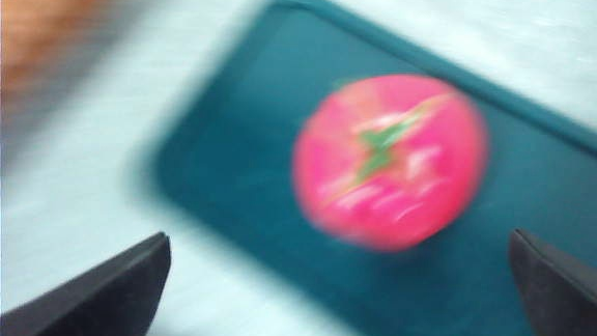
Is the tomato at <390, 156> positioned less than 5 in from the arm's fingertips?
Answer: yep
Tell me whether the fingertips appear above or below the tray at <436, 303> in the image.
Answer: In the image, the fingertips are above the tray at <436, 303>.
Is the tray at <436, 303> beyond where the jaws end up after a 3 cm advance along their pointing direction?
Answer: yep
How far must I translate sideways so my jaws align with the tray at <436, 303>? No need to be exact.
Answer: My estimate is 2 in to the right.
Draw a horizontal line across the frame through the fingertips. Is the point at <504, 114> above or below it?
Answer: The point at <504, 114> appears above the fingertips in the frame.
